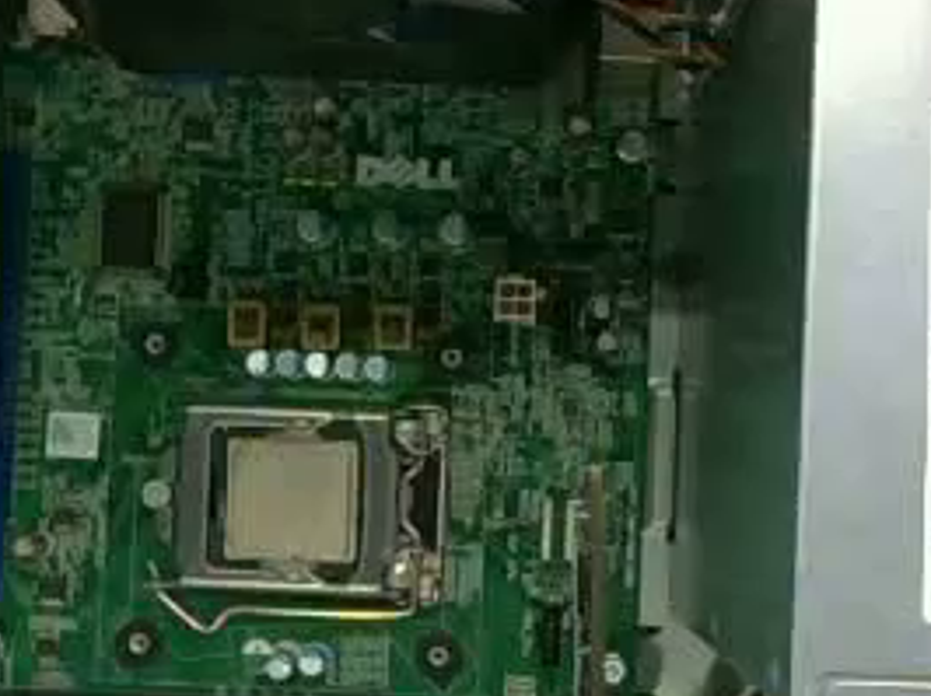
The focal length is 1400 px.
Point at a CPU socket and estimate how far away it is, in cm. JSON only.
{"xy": [309, 501], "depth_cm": 34.3}
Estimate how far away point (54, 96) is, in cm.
35.3
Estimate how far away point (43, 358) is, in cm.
35.0
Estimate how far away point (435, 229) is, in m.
0.35
